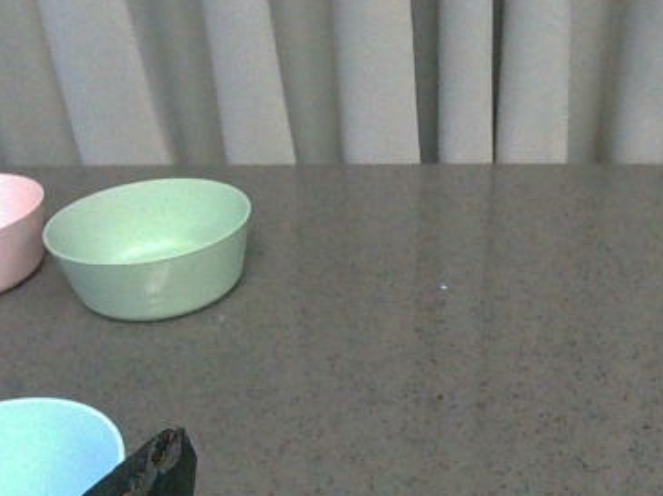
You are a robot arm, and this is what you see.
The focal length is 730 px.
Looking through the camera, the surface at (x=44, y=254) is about 49.5 cm away.
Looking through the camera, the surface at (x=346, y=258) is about 47.6 cm away.
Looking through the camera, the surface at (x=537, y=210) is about 52.7 cm away.
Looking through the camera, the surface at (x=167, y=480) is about 9.2 cm away.
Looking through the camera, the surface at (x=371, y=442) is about 31.9 cm away.
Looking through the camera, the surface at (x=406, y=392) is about 34.7 cm away.
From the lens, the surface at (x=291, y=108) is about 63.7 cm away.
